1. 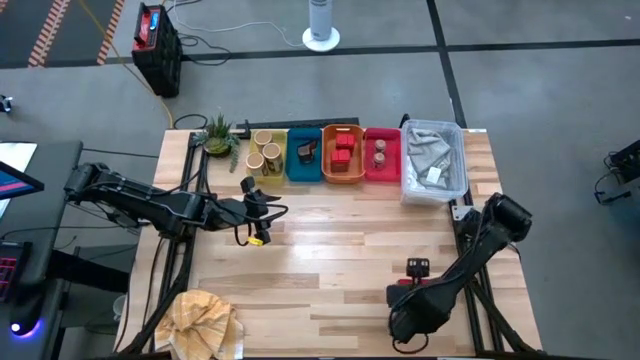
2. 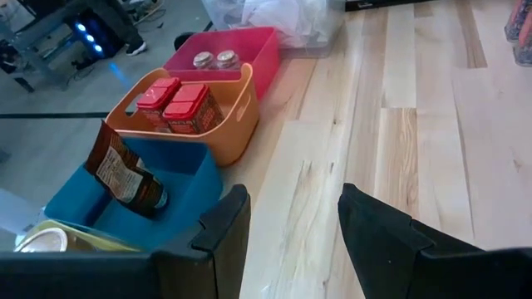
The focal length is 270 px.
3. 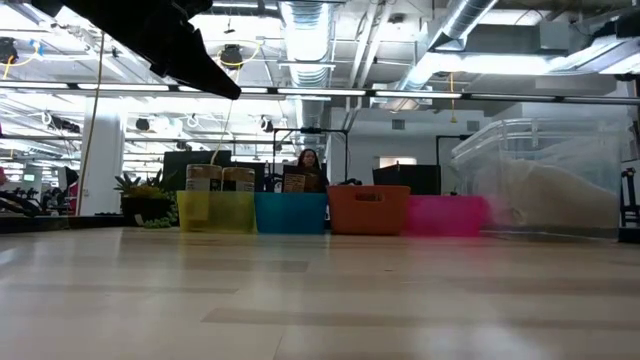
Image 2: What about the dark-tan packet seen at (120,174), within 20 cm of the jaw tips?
no

